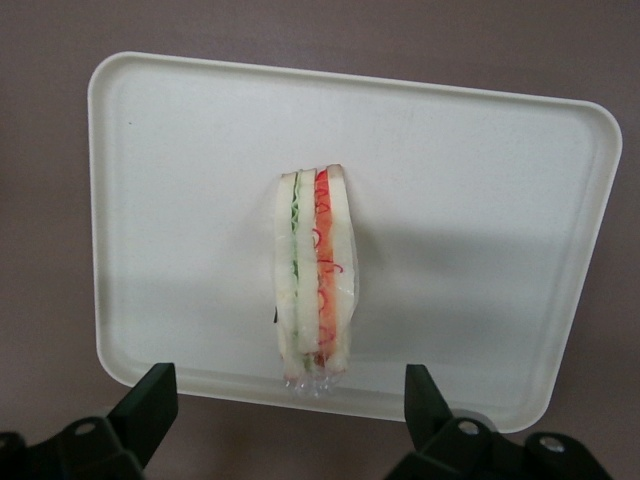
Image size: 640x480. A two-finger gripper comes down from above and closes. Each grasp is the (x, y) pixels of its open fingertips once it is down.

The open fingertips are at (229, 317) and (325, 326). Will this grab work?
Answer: No

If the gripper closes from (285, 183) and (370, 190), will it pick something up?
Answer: No

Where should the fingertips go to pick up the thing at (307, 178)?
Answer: [[244, 317], [389, 297]]

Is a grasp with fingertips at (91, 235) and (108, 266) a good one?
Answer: No

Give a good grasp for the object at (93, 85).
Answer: [[83, 233], [116, 235]]

